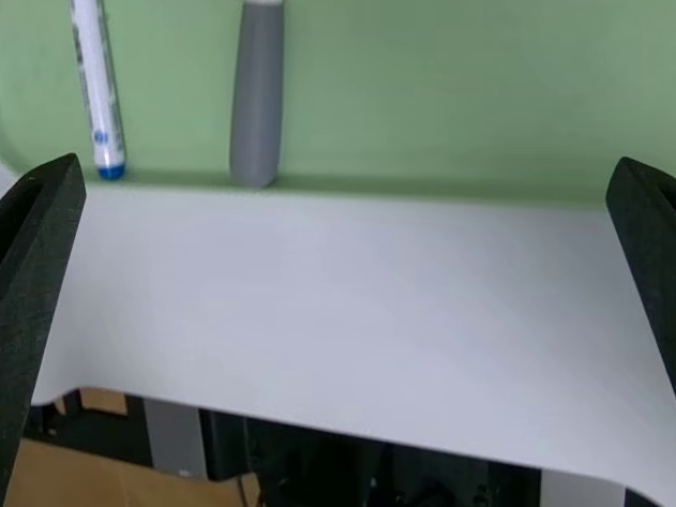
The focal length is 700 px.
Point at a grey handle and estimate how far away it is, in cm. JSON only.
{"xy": [256, 119], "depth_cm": 31.4}
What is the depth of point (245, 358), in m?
0.39
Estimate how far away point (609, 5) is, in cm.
26.0
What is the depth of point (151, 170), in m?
0.37
